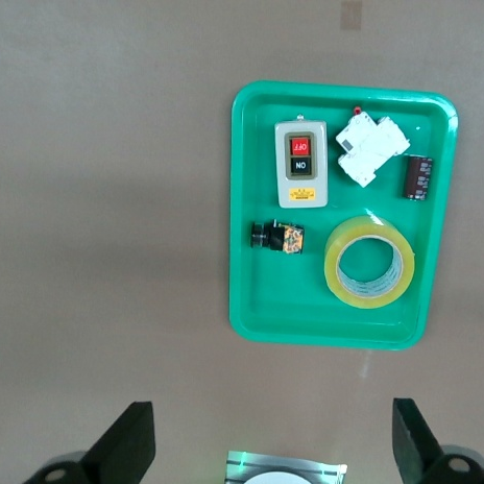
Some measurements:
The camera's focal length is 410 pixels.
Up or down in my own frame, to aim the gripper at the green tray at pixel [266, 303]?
Down.
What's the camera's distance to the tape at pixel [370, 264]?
0.545 m.
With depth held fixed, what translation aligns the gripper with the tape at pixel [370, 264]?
Right by 0.104 m; up by 0.016 m.
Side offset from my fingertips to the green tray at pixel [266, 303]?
Left by 0.038 m.
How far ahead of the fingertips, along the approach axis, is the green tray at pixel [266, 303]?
0.399 m.
